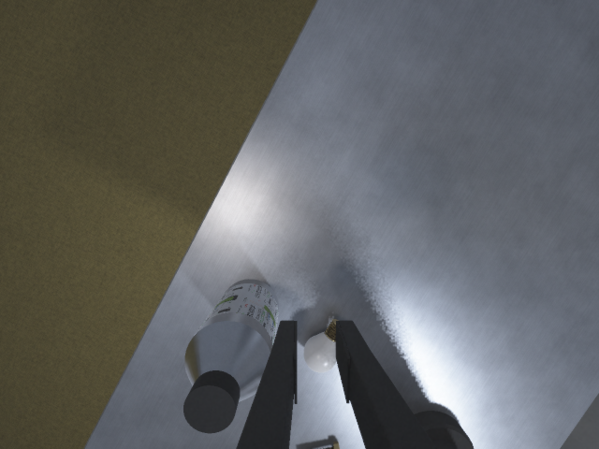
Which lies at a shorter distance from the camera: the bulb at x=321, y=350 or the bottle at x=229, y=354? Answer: bottle
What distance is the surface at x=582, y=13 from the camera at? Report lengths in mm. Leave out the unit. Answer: 266
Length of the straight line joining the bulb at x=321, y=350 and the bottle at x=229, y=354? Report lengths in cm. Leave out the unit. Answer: 12.2
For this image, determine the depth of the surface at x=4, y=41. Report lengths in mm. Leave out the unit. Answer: 1069
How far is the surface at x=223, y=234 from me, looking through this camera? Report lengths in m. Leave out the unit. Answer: 0.280
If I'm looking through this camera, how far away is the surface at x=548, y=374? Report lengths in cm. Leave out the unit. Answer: 30.6
